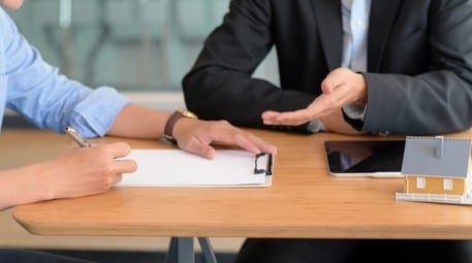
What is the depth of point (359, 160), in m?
2.19
